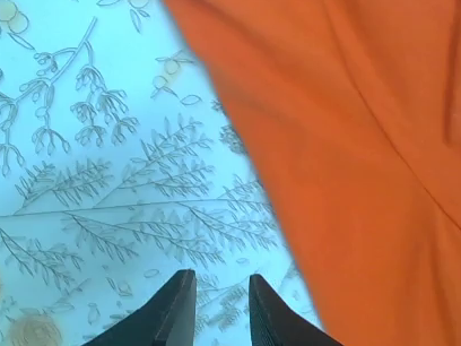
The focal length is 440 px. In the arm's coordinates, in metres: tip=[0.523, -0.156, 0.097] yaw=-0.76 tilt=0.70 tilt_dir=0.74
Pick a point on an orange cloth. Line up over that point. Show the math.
Orange cloth: at (406, 93)
Where the gripper would land: (212, 235)
Error right in the picture ≈ 0.087 m
Error up in the picture ≈ 0.069 m
Picture right, in the arm's axes = (cos(yaw), sin(yaw)) = (cos(-0.76), sin(-0.76)) = (0.725, -0.689)
Picture up, in the arm's axes = (-sin(yaw), cos(yaw)) = (0.689, 0.725)
Move = error right × picture right + error up × picture up = 0.087 × (0.725, -0.689) + 0.069 × (0.689, 0.725) = (0.111, -0.010) m
Target = tip + move = (0.523, -0.156) + (0.111, -0.010) = (0.634, -0.166) m
Length of the move = √(0.111² + (-0.010)²) = 0.111 m
Lined up already (within 0.02 m)? 0.111 ≥ 0.02, so no
